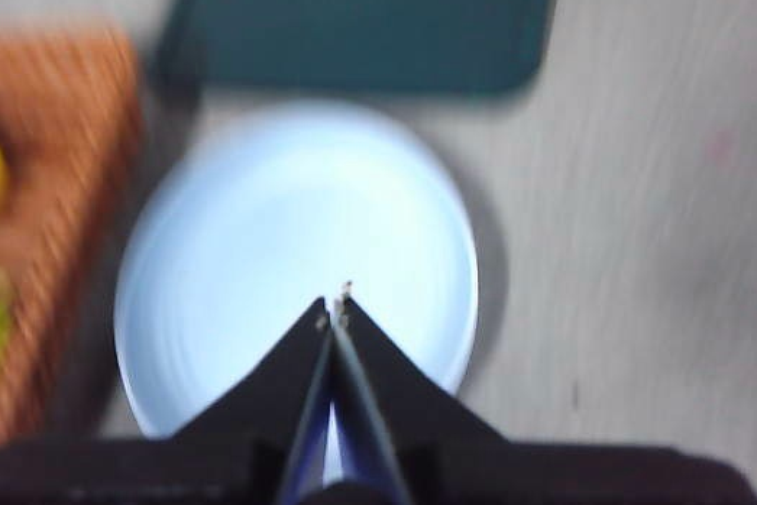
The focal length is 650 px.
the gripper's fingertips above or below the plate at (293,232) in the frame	below
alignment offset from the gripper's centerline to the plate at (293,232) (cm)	left: 2, down: 9
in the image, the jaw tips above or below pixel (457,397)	above
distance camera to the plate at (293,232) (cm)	38
